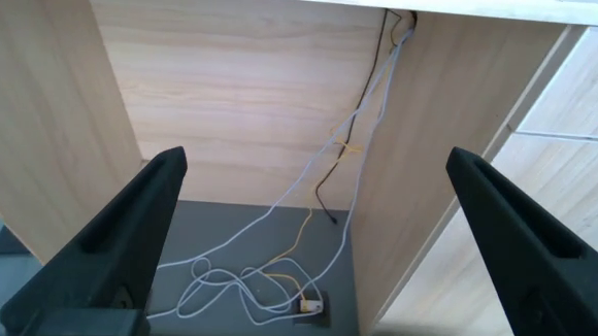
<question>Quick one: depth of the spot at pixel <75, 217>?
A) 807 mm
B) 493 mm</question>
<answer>A)</answer>
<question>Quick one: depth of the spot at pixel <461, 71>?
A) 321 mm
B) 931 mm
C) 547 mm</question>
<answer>C)</answer>
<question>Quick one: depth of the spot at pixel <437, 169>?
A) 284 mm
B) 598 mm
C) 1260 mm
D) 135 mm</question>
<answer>B)</answer>
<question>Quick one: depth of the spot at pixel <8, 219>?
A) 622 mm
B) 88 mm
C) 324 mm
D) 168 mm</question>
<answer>A)</answer>
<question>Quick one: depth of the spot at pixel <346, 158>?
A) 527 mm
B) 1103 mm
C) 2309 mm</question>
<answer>B)</answer>
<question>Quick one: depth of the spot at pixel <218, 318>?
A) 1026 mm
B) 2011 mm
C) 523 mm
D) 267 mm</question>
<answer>A)</answer>
